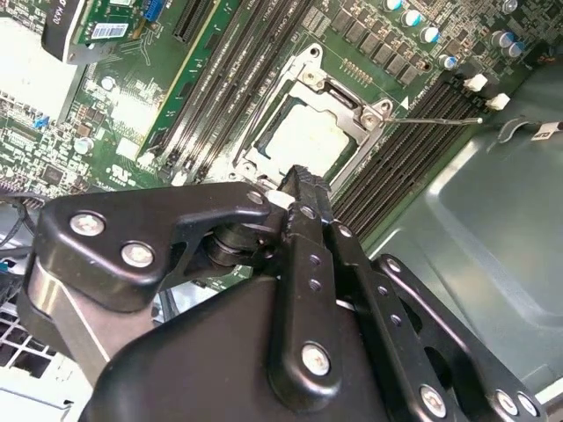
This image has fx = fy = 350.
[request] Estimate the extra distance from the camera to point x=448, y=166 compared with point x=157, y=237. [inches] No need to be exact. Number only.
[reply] 7
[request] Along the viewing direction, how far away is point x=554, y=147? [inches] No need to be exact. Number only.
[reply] 7
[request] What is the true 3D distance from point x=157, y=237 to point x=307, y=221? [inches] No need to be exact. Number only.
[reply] 2
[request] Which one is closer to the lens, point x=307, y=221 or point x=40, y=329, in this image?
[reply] point x=40, y=329
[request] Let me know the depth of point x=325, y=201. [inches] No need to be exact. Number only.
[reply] 6
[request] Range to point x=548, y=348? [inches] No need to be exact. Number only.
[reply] 5
